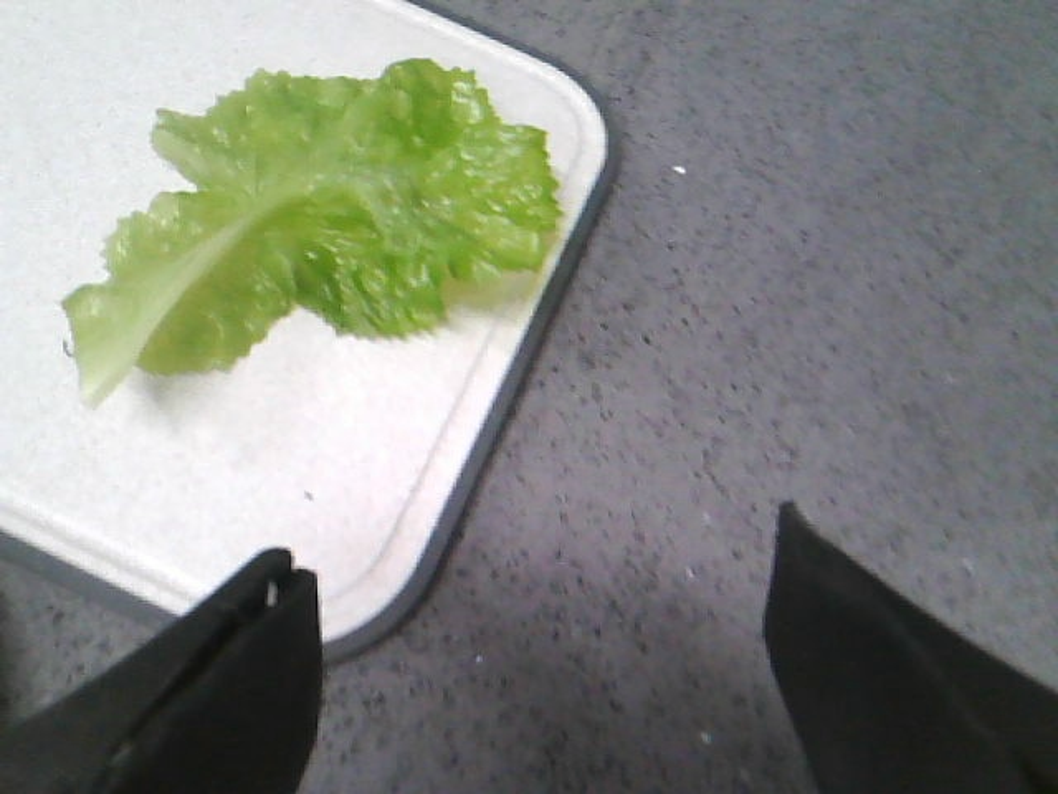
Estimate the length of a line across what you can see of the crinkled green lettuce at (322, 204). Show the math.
Physical span ≈ 13.7 cm
Edge pixels: (107, 253), (545, 155)
Apparent span = √((545 − 107)² + (253 − 155)²) = 449 px
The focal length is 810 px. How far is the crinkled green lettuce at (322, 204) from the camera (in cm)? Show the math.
Distance from the camera = focal length × physical span ÷ apparent span = 810 × 13.7 ÷ 449 = 24.7 cm
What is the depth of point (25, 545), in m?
0.215
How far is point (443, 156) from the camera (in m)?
0.269
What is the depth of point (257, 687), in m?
0.094
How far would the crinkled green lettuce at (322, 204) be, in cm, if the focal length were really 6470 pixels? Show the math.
Distance from the camera = focal length × physical span ÷ apparent span = 6470 × 13.7 ÷ 449 = 197.4 cm
